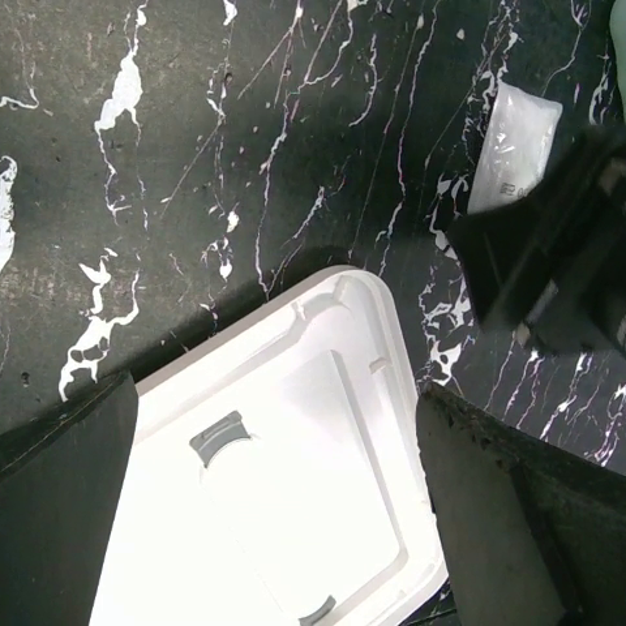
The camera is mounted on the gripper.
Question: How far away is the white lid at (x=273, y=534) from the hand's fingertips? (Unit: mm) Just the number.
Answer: 212

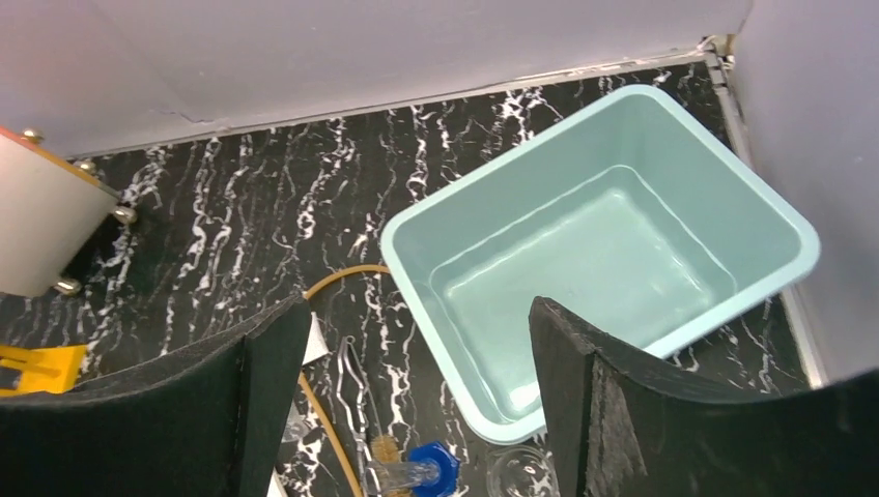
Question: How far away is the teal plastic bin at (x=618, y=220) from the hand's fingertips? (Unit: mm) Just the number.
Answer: 415

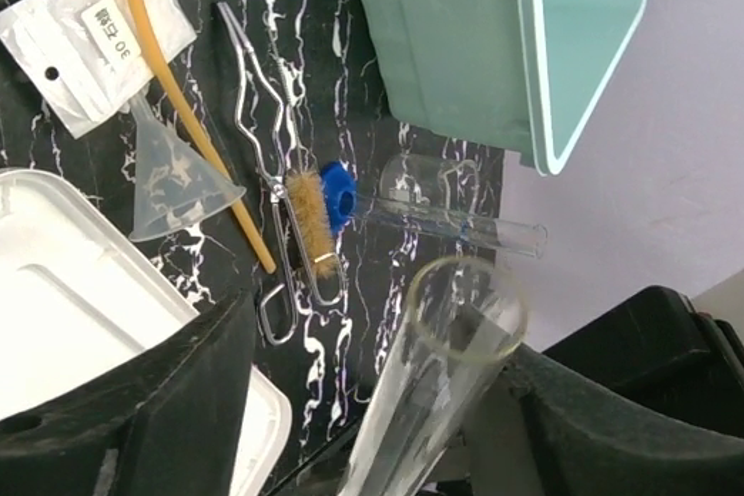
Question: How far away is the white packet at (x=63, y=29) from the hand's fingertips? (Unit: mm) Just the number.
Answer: 198

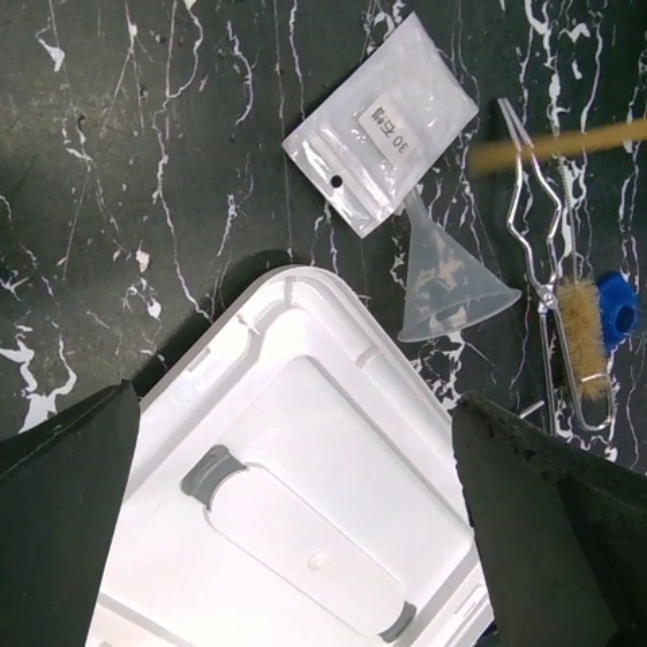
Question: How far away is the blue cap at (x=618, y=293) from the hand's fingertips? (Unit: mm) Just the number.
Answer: 325

